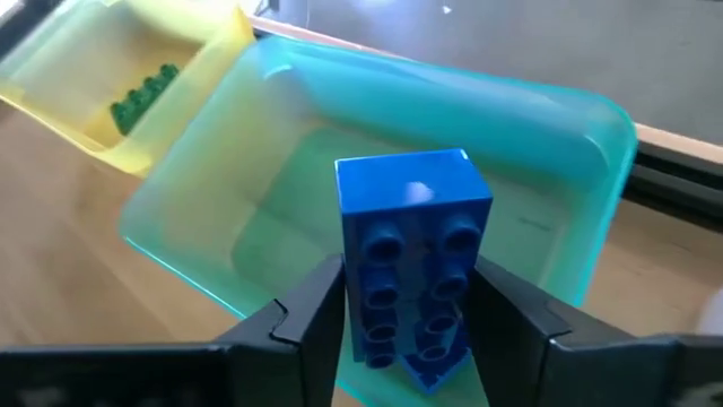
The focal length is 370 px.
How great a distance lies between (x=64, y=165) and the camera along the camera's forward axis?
1.037 feet

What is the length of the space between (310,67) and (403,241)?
0.523 feet

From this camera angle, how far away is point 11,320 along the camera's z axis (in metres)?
0.253

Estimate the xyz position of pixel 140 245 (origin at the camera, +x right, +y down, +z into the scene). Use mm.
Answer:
(-105, 19, 167)

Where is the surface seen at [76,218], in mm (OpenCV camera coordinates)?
(-228, 11, 282)

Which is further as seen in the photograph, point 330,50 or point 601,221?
point 330,50

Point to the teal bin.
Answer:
(282, 204)

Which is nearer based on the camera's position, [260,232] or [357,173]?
[357,173]

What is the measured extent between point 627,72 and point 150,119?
144.1 centimetres

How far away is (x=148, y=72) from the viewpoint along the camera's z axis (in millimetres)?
339

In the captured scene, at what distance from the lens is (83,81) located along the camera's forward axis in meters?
0.318

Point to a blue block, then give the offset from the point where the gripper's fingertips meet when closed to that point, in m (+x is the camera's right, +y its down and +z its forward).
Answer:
(412,260), offset (-0.001, -0.006, -0.026)

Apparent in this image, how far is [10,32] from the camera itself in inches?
16.73

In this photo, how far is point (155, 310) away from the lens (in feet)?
0.738

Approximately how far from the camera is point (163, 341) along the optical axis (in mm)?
221

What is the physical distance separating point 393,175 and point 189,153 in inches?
5.98

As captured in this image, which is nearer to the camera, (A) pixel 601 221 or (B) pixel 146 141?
(A) pixel 601 221

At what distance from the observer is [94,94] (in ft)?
1.072
